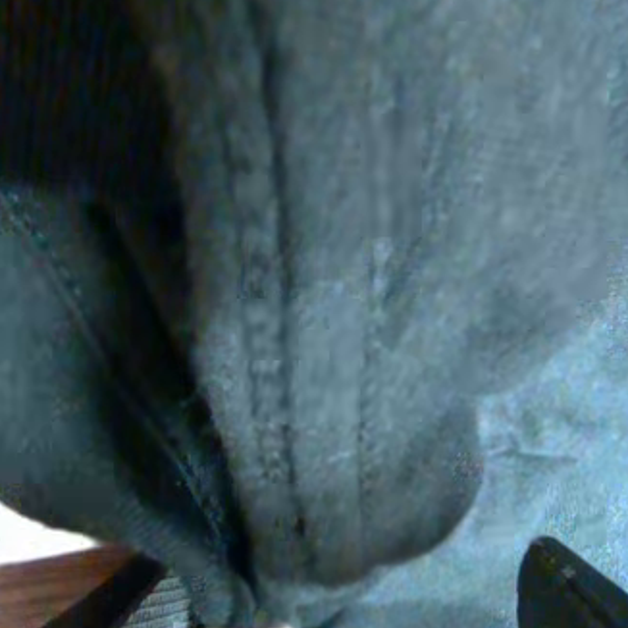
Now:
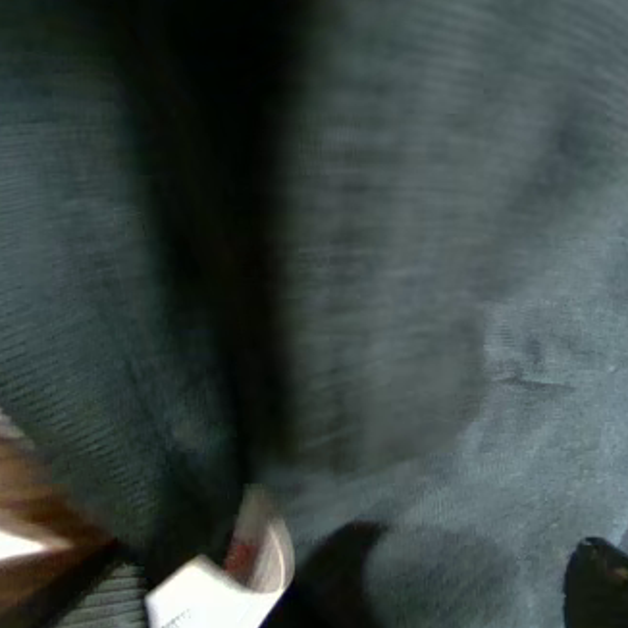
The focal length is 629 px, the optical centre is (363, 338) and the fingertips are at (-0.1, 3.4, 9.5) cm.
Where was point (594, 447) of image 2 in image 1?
[601, 516]
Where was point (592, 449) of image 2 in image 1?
[599, 518]
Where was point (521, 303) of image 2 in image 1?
[510, 389]
